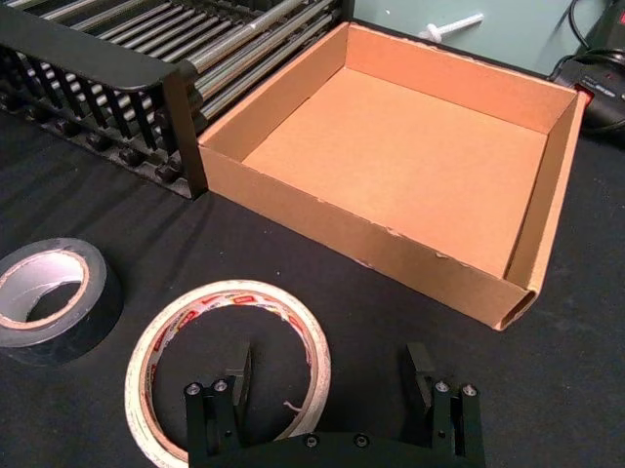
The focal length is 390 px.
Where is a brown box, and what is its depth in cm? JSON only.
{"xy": [417, 158], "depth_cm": 28.5}
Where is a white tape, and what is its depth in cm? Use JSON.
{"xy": [213, 296], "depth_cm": 20.2}
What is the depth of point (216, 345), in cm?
19.2
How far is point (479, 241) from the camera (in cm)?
23.9
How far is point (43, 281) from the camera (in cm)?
19.9
